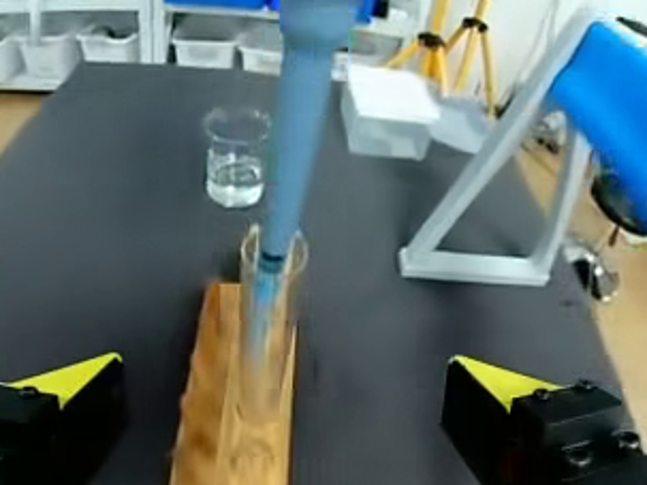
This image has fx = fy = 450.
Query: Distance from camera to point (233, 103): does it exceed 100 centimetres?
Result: No
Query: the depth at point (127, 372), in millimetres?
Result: 306
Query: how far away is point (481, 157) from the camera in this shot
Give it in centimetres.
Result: 34.1
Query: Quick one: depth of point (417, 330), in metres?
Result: 0.381
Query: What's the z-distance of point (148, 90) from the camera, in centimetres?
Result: 59.9
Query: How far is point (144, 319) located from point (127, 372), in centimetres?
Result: 5.1
